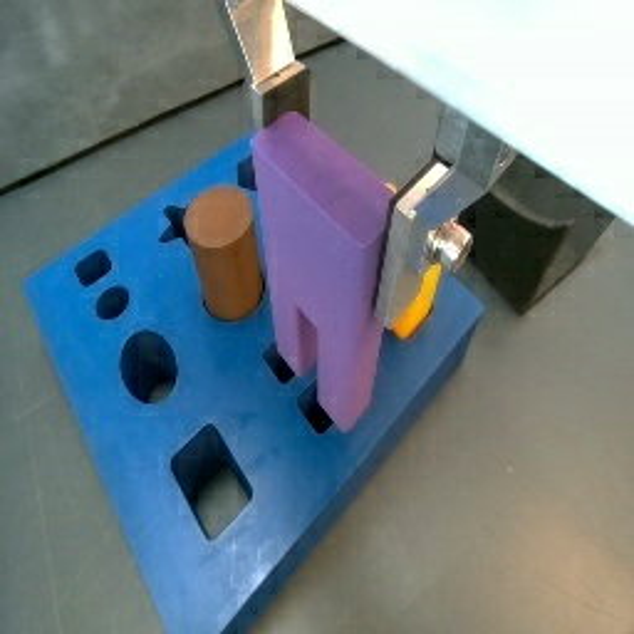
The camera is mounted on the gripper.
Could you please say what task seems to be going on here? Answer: A gripper seems to be inserting a two-pronged piece into, or removing it from, matching holes in a board.
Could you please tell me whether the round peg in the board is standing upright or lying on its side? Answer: Standing upright
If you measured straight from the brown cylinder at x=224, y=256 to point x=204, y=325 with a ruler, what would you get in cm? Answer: Around 4.9 cm
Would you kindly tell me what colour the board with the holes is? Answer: The board with the holes is blue.
